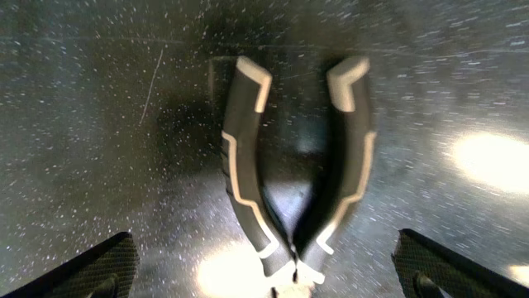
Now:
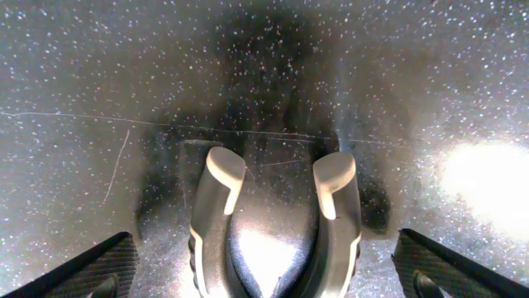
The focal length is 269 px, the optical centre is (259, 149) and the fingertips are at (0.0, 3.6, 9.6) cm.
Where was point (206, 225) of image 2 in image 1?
[239, 125]
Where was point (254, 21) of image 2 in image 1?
out of view
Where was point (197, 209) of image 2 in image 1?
[230, 113]
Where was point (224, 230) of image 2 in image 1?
[256, 130]
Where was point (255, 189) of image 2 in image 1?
[277, 102]
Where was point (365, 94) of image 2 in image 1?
[369, 5]
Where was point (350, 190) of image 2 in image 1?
[363, 83]
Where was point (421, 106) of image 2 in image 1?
[418, 12]
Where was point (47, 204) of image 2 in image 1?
[88, 129]
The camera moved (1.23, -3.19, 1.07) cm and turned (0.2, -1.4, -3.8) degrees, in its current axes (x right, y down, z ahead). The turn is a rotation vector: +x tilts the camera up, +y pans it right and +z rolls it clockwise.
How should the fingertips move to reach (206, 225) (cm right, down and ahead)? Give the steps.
In image 1: (239, 125)
Lens distortion: small
Without the rotation = (239, 125) rotated by (-0.2, 1.4, 3.8) degrees = (247, 125)
Parallax in y = 125 - 225 = -100 px
Pixels from centre = 125 - 149 = -24 px
Depth = (focal length × move down - pixels from centre × move ahead) / parallax = (269 × (-3.19) - (-24) × 1.07) / (-100) = (-858.11 - (-25.68)) / (-100) = -832.43 / (-100) = 8.3 cm
Right of the camera = (x - centre x) × depth / focal length = (206 - 259) × 8.3 / 269 = -1.6 cm
Down from the camera = (y - centre y) × depth / focal length = (225 - 149) × 8.3 / 269 = 2.3 cm
Offset = (right, down, depth) - fingertips = (-1.6, 2.3, 8.3) - (0.0, 3.6, 9.6) = (-1.6, -1.3, -1.3) cm
Between the fingers? maybe
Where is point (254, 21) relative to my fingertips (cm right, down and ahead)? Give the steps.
In image 1: out of view, so can't triangulate
Depth by eye ≈ 7.7 cm
Right of the camera = (x - centre x) × depth / focal length = (254 - 259) × 7.7 / 269 = -0.1 cm
Down from the camera = (y - centre y) × depth / focal length = (21 - 149) × 7.7 / 269 = -3.7 cm
Offset = (right, down, depth) - fingertips = (-0.1, -3.7, 7.7) - (0.0, 3.6, 9.6) = (-0.1, -7.3, -1.9) cm
Between the fingers? no
